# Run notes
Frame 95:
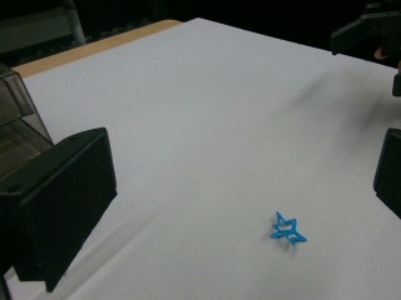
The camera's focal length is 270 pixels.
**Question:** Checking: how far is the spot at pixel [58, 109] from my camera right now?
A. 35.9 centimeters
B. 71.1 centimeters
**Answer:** A. 35.9 centimeters

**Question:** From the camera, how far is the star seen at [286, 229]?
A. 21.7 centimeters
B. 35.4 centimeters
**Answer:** A. 21.7 centimeters

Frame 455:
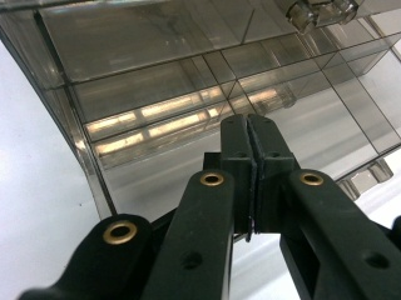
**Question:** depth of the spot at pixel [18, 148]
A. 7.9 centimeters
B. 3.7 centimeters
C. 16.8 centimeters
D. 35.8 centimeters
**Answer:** C. 16.8 centimeters

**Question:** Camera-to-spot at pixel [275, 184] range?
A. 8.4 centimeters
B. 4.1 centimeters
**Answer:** A. 8.4 centimeters

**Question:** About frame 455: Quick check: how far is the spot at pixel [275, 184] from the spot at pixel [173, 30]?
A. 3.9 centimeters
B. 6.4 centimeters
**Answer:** B. 6.4 centimeters

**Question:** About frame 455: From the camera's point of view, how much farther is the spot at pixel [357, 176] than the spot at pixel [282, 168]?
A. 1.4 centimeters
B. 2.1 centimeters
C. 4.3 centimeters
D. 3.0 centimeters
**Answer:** C. 4.3 centimeters

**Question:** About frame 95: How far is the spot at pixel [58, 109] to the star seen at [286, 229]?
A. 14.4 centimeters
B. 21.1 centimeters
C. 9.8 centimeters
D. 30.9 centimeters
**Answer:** D. 30.9 centimeters

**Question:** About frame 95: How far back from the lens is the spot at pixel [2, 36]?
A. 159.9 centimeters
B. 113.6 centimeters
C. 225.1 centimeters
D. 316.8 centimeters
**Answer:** A. 159.9 centimeters

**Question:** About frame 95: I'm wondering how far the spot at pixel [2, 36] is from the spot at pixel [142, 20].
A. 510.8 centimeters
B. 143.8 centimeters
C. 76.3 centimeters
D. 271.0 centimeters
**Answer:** C. 76.3 centimeters

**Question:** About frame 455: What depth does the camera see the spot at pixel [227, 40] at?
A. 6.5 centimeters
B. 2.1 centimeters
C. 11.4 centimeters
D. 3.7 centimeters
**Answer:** C. 11.4 centimeters

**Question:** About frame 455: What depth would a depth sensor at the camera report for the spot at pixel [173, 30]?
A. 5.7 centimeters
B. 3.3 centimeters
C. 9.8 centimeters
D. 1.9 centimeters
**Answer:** C. 9.8 centimeters

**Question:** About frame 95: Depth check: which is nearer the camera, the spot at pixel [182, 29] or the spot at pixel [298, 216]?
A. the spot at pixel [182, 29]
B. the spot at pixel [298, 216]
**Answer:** B. the spot at pixel [298, 216]

